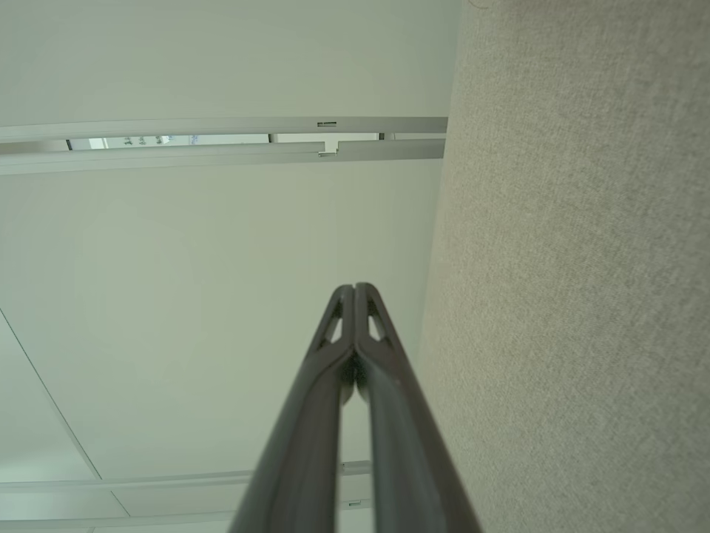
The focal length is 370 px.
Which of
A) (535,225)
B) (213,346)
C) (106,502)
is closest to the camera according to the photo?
(535,225)

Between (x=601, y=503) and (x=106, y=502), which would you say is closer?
(x=601, y=503)

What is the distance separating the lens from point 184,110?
24.71 inches

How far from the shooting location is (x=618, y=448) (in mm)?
163

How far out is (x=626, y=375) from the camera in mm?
157

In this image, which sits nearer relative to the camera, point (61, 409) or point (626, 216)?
point (626, 216)

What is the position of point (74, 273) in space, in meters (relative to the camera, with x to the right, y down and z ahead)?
(-0.607, 0.015, 0.751)

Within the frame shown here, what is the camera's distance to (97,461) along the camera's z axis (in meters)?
1.070

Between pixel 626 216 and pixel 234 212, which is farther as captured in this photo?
pixel 234 212

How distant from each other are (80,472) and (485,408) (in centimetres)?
136.7

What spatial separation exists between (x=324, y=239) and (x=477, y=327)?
52.5cm

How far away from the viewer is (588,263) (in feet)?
0.578

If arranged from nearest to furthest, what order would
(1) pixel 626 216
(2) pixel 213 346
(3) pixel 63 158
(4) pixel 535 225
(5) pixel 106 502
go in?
(1) pixel 626 216, (4) pixel 535 225, (3) pixel 63 158, (2) pixel 213 346, (5) pixel 106 502

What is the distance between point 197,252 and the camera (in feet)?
2.504

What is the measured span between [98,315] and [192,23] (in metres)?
0.657

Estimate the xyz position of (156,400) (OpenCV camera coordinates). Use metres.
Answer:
(-0.546, 0.367, 0.971)

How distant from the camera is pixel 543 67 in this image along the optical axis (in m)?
0.204

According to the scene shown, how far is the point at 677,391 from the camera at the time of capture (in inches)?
5.36

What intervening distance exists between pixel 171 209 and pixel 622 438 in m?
0.759

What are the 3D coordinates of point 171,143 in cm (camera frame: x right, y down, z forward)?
(-33.9, -22.6, 65.1)

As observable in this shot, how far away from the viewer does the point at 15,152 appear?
617mm

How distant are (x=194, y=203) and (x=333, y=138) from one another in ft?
1.003

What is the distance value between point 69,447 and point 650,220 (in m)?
1.422
